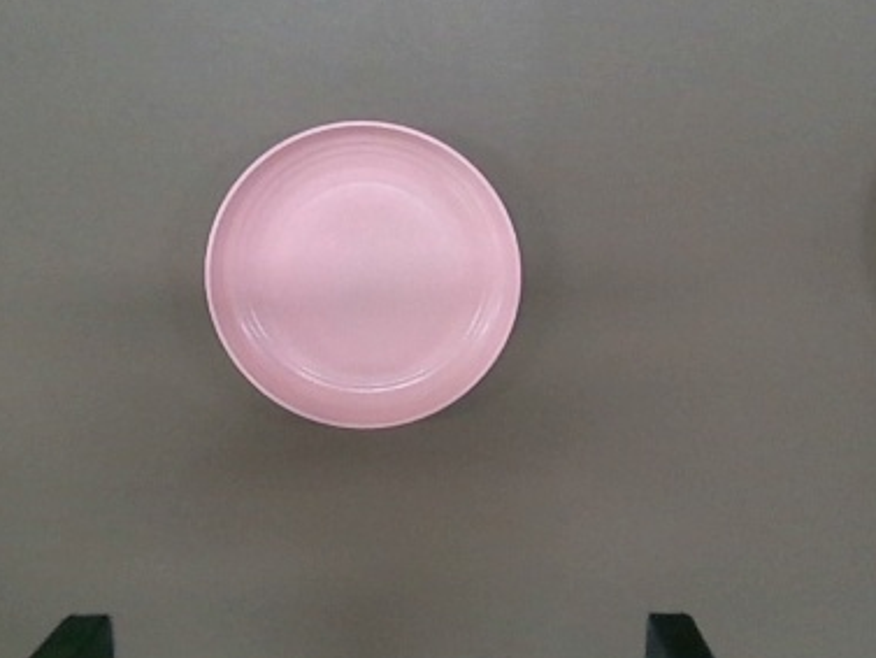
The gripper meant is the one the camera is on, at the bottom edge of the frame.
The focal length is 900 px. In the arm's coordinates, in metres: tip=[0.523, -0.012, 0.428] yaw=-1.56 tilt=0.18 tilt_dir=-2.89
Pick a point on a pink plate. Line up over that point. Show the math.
Pink plate: pixel (363, 259)
Where the gripper would land: (393, 219)
Gap right in the picture ≈ -0.020 m
Gap up in the picture ≈ -0.025 m
Picture right, in the arm's axes = (cos(yaw), sin(yaw)) = (cos(-1.56), sin(-1.56)) = (0.011, -1.000)
Picture up, in the arm's axes = (-sin(yaw), cos(yaw)) = (1.000, 0.011)
Move = gap right × picture right + gap up × picture up = -0.020 × (0.011, -1.000) + (-0.025) × (1.000, 0.011) = (-0.025, 0.020) m
Goal = tip + move = (0.523, -0.012) + (-0.025, 0.020) = (0.498, 0.008) m
Length of the move = √((-0.025)² + 0.020²) = 0.032 m
Already lined up (within 0.02 m)? 0.032 ≥ 0.02, so no
